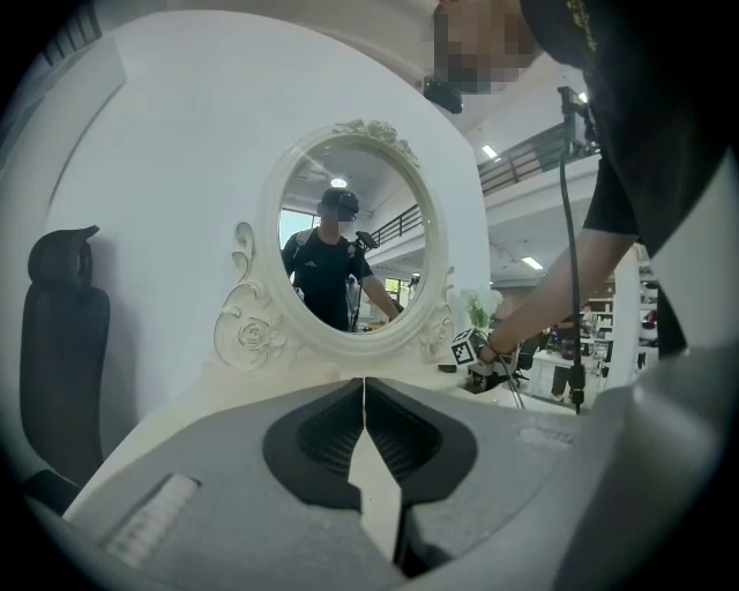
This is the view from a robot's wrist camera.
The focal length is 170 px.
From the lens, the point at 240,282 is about 0.305 meters away.
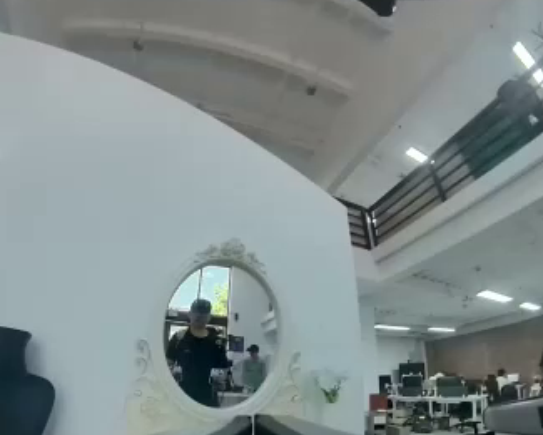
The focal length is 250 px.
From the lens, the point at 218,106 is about 4.839 meters away.
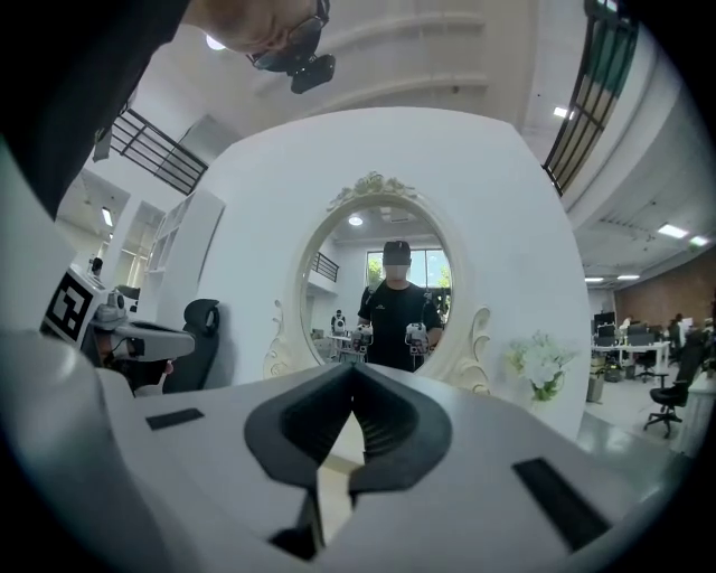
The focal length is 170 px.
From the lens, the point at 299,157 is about 0.801 meters away.
